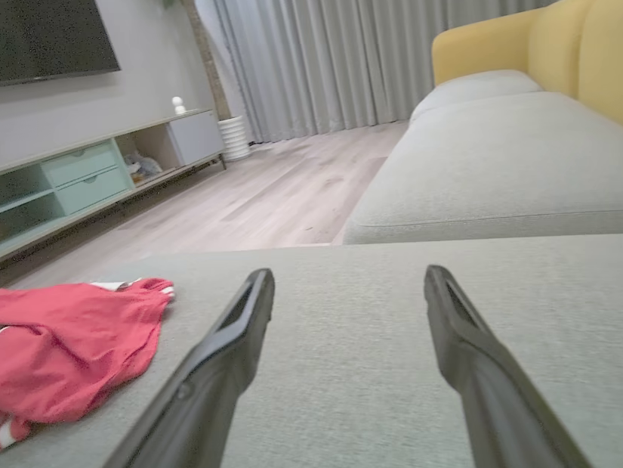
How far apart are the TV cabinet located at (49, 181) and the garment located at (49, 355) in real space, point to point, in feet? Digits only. 6.7
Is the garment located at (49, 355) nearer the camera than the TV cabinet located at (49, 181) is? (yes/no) yes
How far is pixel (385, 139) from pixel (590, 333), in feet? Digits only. 9.4
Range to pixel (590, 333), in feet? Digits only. 0.7
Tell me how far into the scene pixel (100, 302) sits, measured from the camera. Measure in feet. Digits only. 1.2
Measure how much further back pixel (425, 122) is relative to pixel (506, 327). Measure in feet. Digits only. 3.1
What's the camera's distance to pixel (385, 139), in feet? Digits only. 9.6
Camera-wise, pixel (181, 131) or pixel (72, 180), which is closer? pixel (72, 180)
